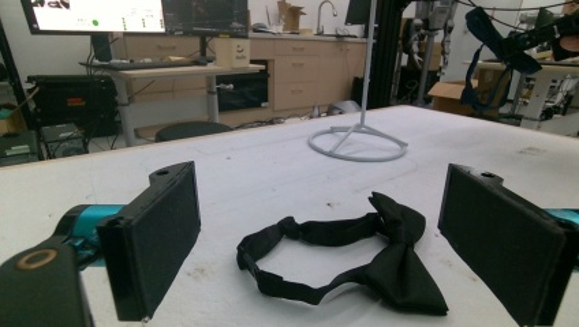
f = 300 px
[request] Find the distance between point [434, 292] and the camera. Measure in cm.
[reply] 16.3
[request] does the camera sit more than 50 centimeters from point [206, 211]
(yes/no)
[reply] no
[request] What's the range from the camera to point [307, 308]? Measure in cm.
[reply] 16.2
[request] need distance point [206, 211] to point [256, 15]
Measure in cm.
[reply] 298.0
